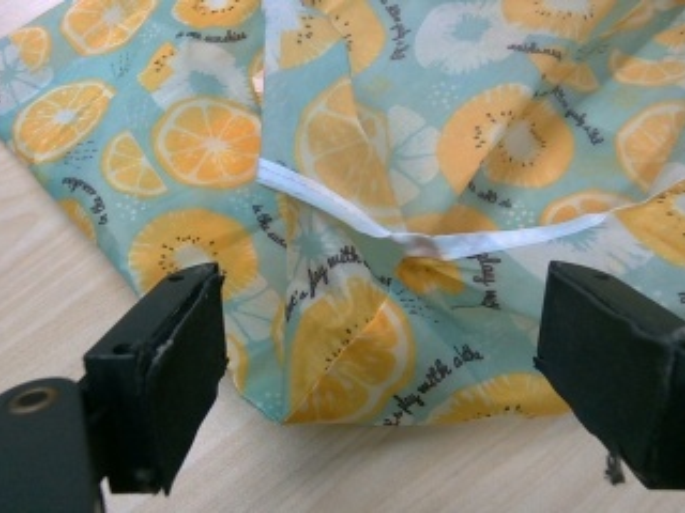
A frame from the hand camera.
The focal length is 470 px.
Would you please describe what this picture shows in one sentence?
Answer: A thin, light teal fabric item printed with orange and yellow fruit slices and cursive writing lies on a pale wood-look surface, with black gripper fingers on either side.
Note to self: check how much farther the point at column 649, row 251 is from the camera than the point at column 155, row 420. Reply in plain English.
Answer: The front-to-back separation from the point at column 155, row 420 back to the point at column 649, row 251 is 6.3 centimeters.
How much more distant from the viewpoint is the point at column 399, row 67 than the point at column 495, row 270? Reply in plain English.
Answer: The depth of the point at column 399, row 67 minus the depth of the point at column 495, row 270 comes out to 5.4 centimeters.
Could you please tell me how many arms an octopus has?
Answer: Eight arms
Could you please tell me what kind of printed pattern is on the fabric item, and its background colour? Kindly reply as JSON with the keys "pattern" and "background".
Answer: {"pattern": "fruit slices with cursive writing", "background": "light teal"}
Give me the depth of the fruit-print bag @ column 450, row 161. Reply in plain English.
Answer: The z-distance from the camera to the fruit-print bag @ column 450, row 161 is 17.6 centimeters.
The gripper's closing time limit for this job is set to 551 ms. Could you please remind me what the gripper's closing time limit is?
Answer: 551 ms
